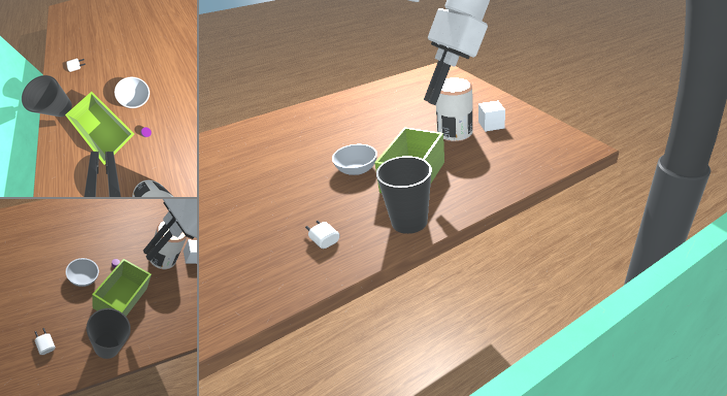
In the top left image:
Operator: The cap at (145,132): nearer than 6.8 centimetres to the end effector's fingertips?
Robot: no
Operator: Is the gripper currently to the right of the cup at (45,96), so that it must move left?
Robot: yes
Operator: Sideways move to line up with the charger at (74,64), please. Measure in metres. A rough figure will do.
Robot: Something like 0.08 metres to the left.
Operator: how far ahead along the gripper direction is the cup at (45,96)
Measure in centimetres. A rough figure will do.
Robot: Around 16 centimetres forward.
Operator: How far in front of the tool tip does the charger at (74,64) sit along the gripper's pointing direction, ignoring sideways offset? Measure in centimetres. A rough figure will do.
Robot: The charger at (74,64) is 22 centimetres ahead.
